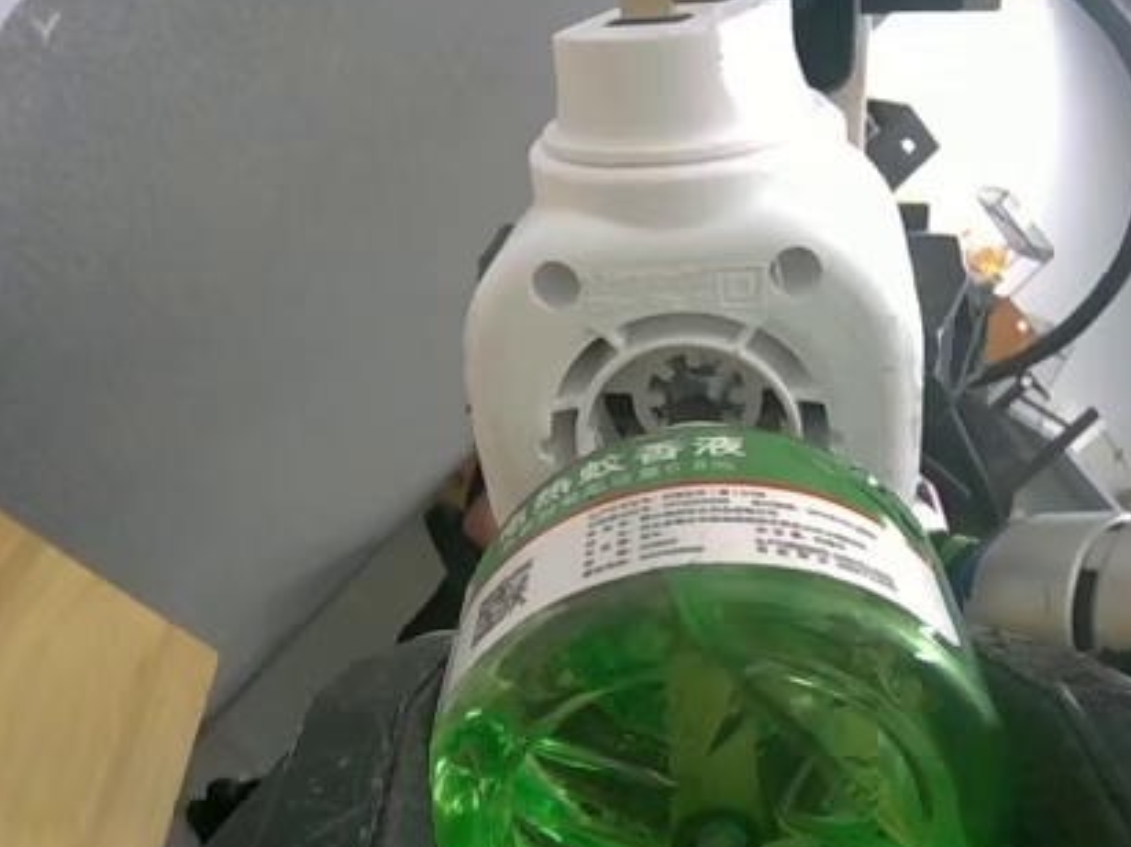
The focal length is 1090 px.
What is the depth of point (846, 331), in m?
0.111
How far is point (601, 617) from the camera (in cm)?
7.5
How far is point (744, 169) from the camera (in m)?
0.108
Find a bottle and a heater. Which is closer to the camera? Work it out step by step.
Bottle: at (711, 760), depth: about 8.0 cm
Heater: at (689, 306), depth: about 11.2 cm
Depths: 8.0 < 11.2
Answer: bottle
